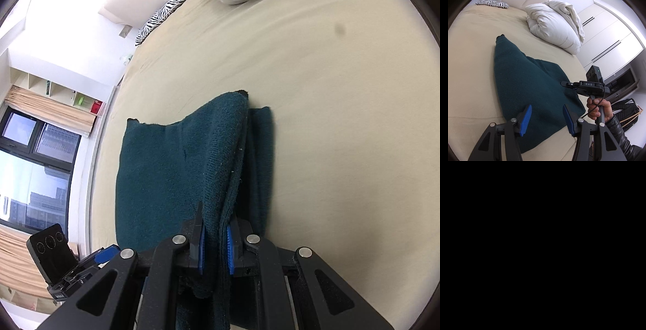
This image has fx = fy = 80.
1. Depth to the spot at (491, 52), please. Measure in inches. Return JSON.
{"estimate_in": 6.3}
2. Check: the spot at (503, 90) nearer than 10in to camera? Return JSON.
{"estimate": true}
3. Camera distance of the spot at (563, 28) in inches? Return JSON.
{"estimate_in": 16.5}
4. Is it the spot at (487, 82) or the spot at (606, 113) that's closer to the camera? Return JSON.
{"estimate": "spot at (487, 82)"}
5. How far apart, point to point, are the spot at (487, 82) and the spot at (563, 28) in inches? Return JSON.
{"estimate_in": 22.1}
